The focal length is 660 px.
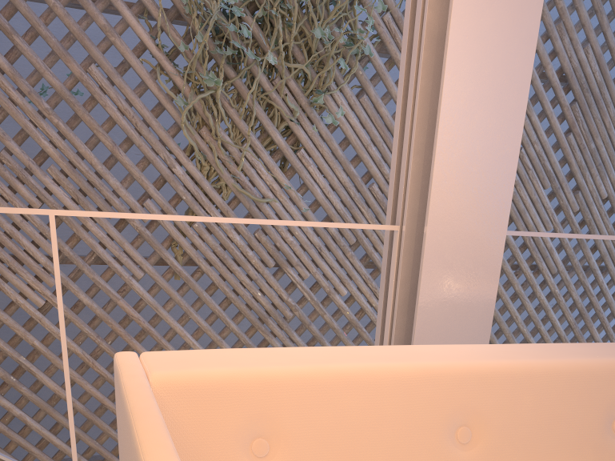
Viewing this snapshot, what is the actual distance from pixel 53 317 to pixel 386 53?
2186mm

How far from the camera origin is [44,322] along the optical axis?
7.76 ft

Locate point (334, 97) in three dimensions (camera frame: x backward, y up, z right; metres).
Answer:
(-2.80, 0.45, 0.10)

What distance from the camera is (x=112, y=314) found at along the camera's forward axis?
3.88m

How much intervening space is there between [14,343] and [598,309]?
275cm

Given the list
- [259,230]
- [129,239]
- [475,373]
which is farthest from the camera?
[129,239]

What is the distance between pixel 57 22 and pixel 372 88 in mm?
1783

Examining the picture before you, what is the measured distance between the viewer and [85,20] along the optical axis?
2.49 meters

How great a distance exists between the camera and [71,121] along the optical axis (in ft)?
8.10

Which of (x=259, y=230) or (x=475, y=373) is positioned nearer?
(x=475, y=373)

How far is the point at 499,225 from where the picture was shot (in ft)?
3.86

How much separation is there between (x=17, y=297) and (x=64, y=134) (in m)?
0.54

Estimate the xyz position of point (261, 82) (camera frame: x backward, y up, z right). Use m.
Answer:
(-2.68, 0.48, -0.16)

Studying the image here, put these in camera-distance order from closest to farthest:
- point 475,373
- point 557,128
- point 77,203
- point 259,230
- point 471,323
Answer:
point 475,373 → point 471,323 → point 77,203 → point 259,230 → point 557,128

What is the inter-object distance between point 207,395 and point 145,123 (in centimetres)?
203

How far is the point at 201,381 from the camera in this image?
2.15ft

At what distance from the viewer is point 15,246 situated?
234 cm

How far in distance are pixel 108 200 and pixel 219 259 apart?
0.48 m

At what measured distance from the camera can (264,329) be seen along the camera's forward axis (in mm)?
2711

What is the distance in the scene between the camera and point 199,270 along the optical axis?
2.66 m

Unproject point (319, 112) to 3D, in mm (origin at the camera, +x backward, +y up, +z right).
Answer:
(-2838, 407, 44)
